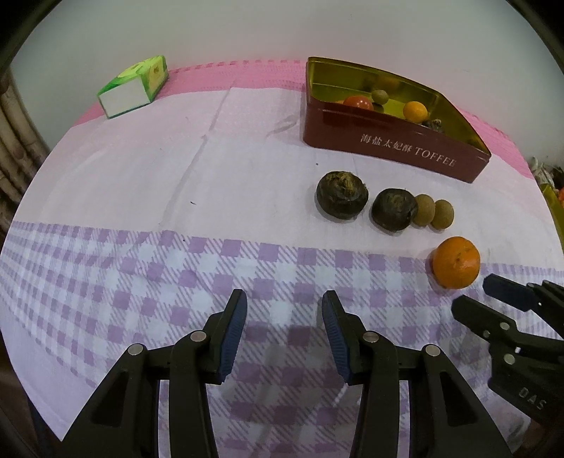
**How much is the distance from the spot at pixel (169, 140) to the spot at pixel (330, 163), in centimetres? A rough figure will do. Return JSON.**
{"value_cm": 17}

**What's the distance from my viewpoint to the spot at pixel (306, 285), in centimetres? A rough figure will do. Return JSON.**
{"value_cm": 13}

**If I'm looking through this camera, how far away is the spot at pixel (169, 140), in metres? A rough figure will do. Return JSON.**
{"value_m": 0.20}

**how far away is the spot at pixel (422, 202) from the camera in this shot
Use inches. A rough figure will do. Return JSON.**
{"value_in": 6}

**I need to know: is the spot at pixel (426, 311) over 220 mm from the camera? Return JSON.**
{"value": false}

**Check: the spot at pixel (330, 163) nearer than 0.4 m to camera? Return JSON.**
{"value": true}

